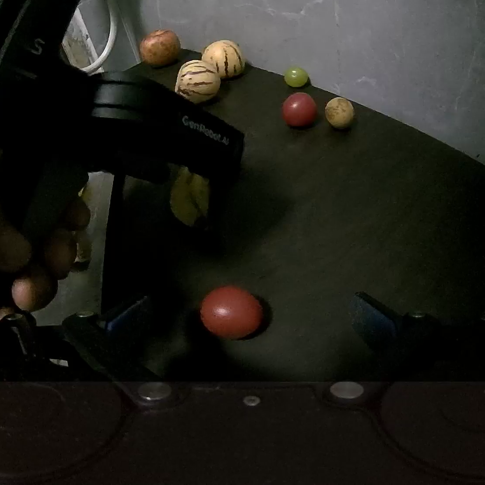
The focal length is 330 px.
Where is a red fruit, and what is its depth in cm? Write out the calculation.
Location: (233, 312)
Edges: (199, 312), (263, 312)
Apparent size = 263 − 199 = 64 px
Physical size ≈ 3.4 cm
Depth = focal length × physical size ÷ apparent size = 330 × 3.4 ÷ 64 = 17.5 cm
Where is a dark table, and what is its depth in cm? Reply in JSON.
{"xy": [401, 223], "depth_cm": 20.8}
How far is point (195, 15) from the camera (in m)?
0.425
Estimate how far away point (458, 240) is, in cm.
18.9
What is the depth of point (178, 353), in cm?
17.6
